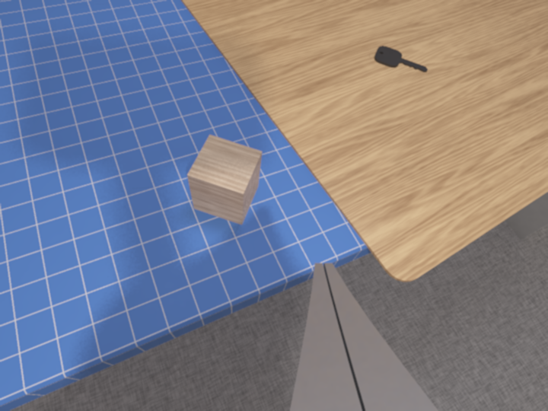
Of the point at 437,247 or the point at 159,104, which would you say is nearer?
the point at 437,247

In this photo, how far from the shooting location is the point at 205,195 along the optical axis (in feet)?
0.84

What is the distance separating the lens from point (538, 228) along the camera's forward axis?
1001 millimetres

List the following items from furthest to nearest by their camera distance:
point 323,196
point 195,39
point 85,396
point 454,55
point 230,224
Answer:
1. point 85,396
2. point 454,55
3. point 195,39
4. point 323,196
5. point 230,224

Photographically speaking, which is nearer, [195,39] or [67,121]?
[67,121]

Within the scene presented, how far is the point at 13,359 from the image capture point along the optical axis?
0.22 metres

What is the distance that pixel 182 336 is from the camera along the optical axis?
0.84 metres

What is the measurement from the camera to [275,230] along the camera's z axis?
0.910 ft

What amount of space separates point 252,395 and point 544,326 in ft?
2.54

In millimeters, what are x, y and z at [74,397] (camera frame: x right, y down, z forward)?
(-423, 407, 763)

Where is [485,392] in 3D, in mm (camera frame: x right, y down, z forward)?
(497, 440, 848)

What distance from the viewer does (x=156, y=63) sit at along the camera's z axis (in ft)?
1.16

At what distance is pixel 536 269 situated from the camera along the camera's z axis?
1.02 metres

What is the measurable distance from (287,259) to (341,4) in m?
0.33

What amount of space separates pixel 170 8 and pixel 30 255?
29.7cm

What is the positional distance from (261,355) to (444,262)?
56.3cm

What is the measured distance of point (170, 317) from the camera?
239 mm

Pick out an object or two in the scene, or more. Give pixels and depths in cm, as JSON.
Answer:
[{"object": "block", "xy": [224, 179], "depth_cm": 24.1}, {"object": "key", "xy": [395, 58], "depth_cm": 38.4}]
